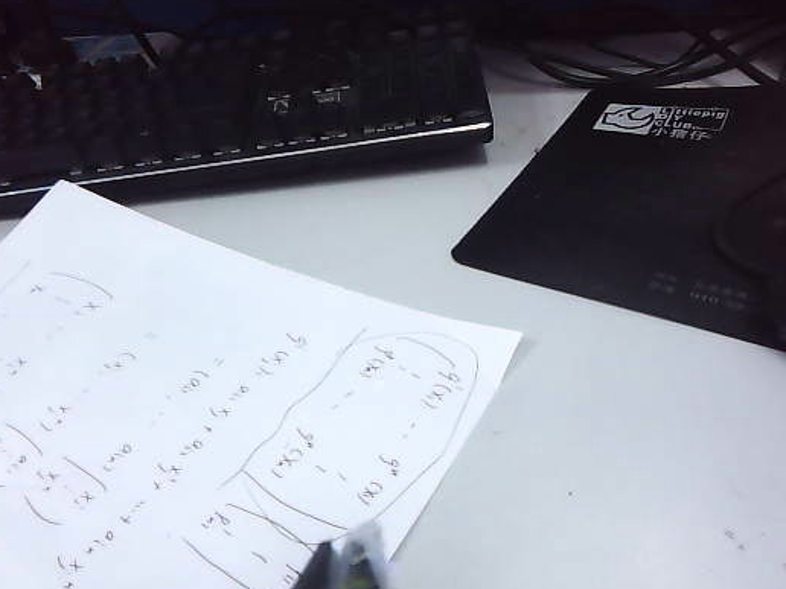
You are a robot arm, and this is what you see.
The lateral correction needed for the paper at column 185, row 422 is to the left.
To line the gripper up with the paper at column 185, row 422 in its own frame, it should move 8 centimeters left and 11 centimeters down.
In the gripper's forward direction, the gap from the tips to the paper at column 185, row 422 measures 15 centimeters.
